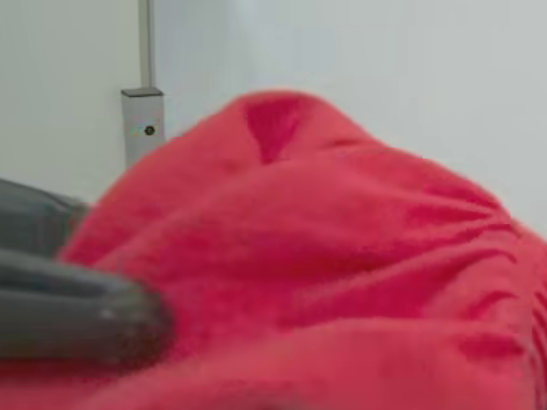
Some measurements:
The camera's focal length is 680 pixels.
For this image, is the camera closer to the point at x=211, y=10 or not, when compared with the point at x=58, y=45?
no
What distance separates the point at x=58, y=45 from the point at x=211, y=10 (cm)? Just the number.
30.0
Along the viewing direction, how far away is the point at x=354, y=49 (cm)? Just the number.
84.4
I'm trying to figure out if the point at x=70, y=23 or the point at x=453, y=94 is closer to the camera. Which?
point at x=453, y=94
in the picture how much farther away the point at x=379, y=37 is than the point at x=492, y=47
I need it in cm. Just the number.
14.3
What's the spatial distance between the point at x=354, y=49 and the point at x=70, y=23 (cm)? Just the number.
30.9
